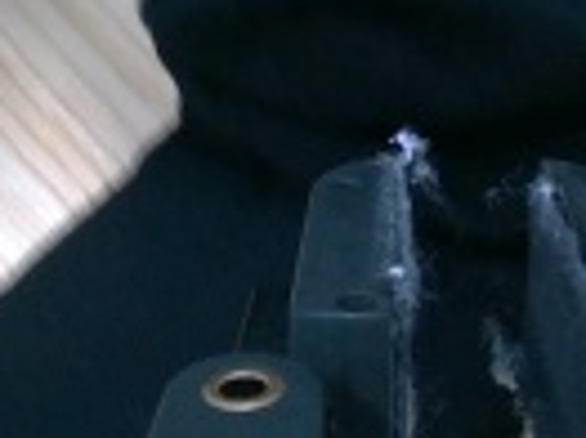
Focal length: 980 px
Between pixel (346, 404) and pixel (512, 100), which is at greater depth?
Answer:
Pixel (512, 100).
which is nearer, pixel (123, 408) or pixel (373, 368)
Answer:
Pixel (373, 368).
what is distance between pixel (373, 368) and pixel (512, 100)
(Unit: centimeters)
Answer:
9.3cm.
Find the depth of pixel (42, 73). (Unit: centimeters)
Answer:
20.4cm.
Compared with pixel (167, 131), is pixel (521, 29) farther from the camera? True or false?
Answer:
False.
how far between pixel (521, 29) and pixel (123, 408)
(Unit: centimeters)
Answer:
8.3cm.
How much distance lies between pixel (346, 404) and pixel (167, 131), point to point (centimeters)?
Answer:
12.3cm.
